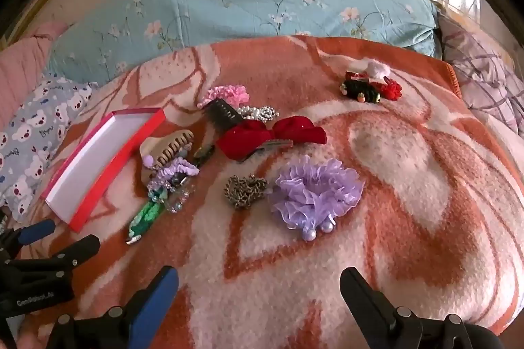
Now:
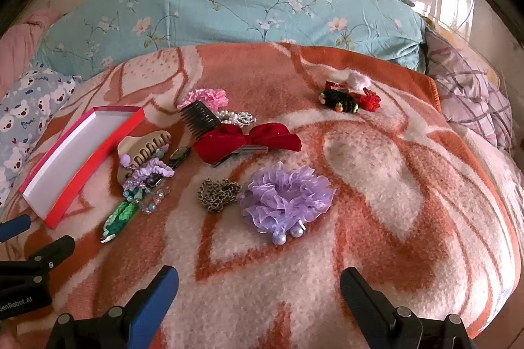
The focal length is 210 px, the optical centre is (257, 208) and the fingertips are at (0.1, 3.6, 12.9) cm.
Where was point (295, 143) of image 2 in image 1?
[320, 136]
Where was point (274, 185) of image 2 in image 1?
[302, 179]
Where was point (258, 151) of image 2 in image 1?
[284, 145]
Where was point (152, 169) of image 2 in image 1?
[176, 169]
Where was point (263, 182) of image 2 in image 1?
[290, 177]
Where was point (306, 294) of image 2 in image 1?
[337, 291]
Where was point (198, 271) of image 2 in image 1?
[227, 270]
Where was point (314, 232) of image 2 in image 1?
[344, 226]
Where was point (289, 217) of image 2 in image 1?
[319, 211]
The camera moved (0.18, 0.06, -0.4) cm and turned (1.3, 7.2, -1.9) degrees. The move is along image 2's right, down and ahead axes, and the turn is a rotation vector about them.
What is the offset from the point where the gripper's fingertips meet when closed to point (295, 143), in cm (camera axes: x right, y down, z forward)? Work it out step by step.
Same point in image 1: (320, 136)
Lens distortion: small
Without the rotation = (320, 136) rotated by (-1.3, -7.2, 1.9) degrees = (294, 145)
Shift in y = 145 − 143 = 2 px, too small to triangulate
Depth ≈ 23.6 cm
Right of the camera ≈ 4.5 cm
Down from the camera ≈ -7.6 cm
Offset = (right, down, depth) − fingertips = (4.5, -7.6, 23.6) − (0.1, 3.6, 12.9) = (4.4, -11.2, 10.7) cm
Between the fingers? no
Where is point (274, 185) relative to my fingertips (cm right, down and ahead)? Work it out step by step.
Same point in image 1: (302, 179)
Lens distortion: small
Without the rotation = (302, 179) rotated by (-1.3, -7.2, 1.9) degrees = (276, 185)
Shift in x = 276 − 274 = 2 px, too small to triangulate
Depth ≈ 17.8 cm
Right of the camera = (x − centre x) × depth ÷ focal length = (274 − 257) × 17.8 ÷ 210 = 1.4 cm
Down from the camera = (y − centre y) × depth ÷ focal length = (185 − 208) × 17.8 ÷ 210 = -1.9 cm
Offset = (right, down, depth) − fingertips = (1.4, -1.9, 17.8) − (0.1, 3.6, 12.9) = (1.3, -5.5, 4.9) cm
Between the fingers? no
